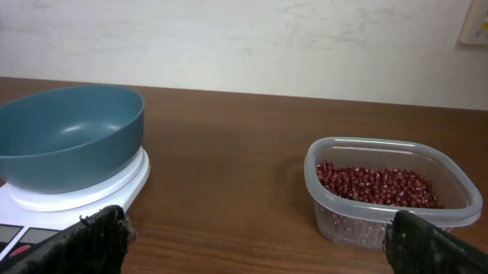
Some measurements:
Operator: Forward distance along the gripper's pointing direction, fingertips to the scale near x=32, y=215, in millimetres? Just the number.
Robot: 143
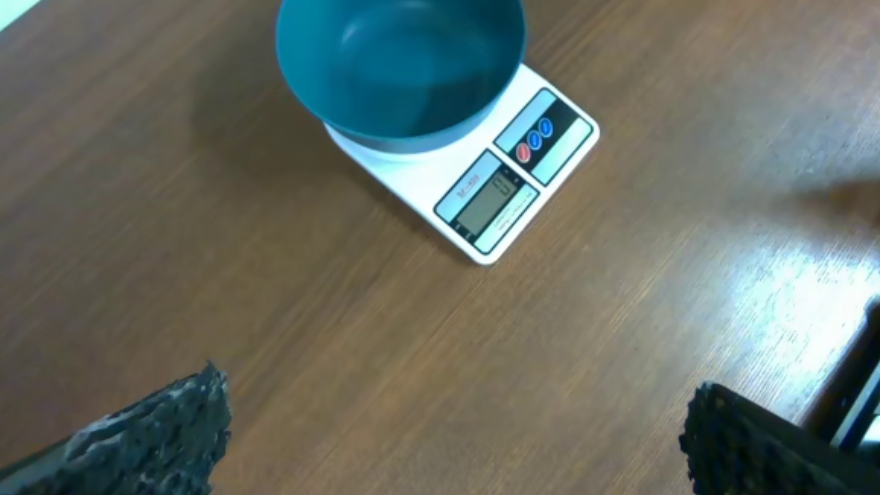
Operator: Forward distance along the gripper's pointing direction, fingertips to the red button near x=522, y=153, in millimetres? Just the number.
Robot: 313
